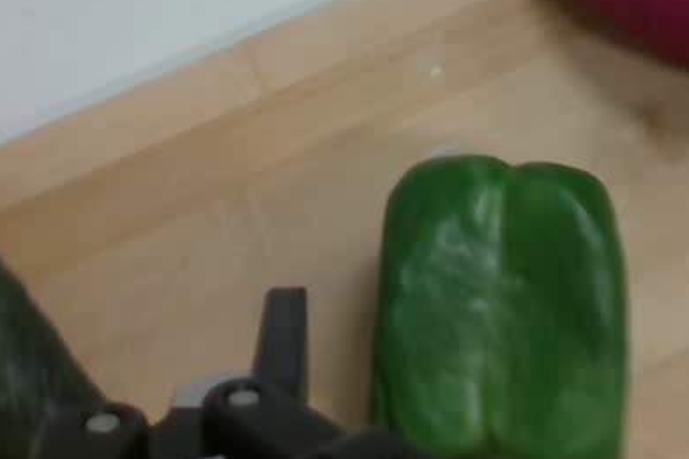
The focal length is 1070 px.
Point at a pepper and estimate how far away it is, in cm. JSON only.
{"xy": [499, 350], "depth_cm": 25.0}
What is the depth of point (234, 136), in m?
0.331
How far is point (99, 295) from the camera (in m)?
0.316
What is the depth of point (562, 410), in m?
0.246
